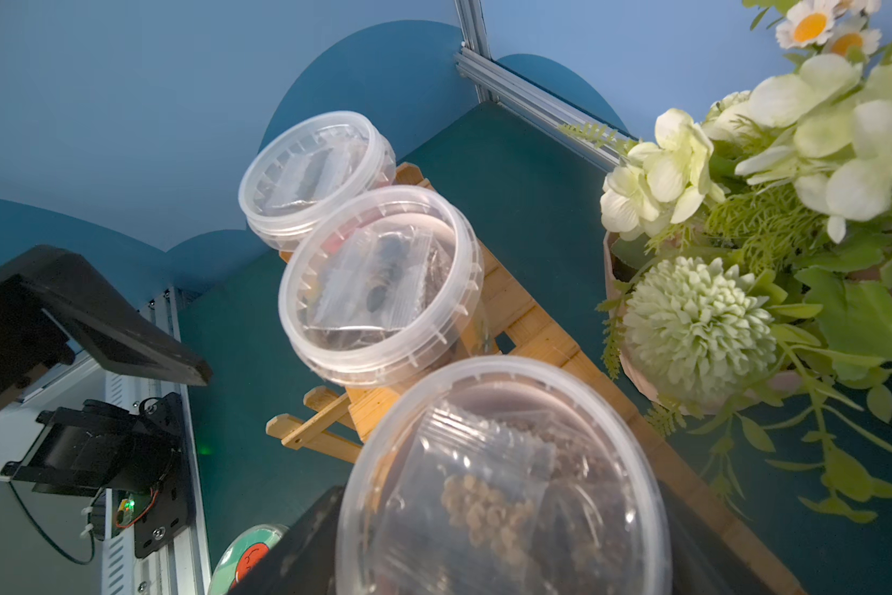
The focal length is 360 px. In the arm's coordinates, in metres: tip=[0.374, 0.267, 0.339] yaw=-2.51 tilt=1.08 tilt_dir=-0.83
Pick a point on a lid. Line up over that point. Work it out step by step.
Lid: at (372, 320)
Going straight down, the gripper lands at: (488, 508)
Gap right in the image ≈ -0.035 m
Gap up in the image ≈ 0.048 m
Image right, in the arm's axes = (cos(yaw), sin(yaw)) = (cos(-2.51), sin(-2.51)) = (-0.807, -0.590)
Image up, in the arm's axes = (-sin(yaw), cos(yaw)) = (0.590, -0.807)
Move = gap right × image right + gap up × image up = -0.035 × (-0.807, -0.590) + 0.048 × (0.590, -0.807) = (0.057, -0.018) m
New position = tip + move = (0.374, 0.267) + (0.057, -0.018) = (0.431, 0.249) m
Length of the move = √(0.057² + (-0.018)²) = 0.060 m
Lined up before the move (within 0.02 m)? 0.060 ≥ 0.02, so no
